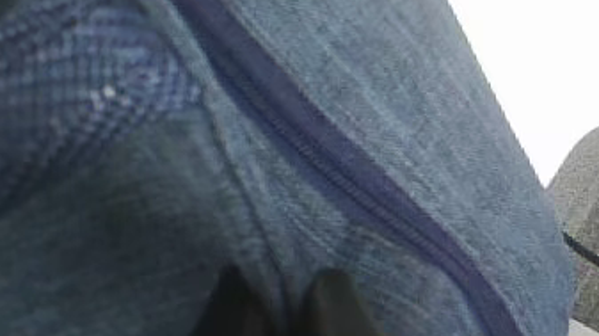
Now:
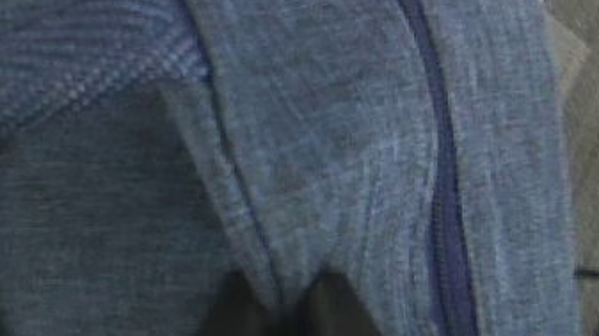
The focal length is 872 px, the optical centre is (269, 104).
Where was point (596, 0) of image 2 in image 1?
out of view
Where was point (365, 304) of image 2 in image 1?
on the gripper
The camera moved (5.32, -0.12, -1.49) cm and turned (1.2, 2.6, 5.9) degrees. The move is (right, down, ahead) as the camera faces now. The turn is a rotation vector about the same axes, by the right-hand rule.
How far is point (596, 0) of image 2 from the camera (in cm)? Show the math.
Match in image 1: out of view, so can't triangulate
Estimated depth ~ 162.7 cm
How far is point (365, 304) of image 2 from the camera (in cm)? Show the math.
Match in image 1: it moves with the camera, so can't triangulate
Estimated depth ~ 10.7 cm
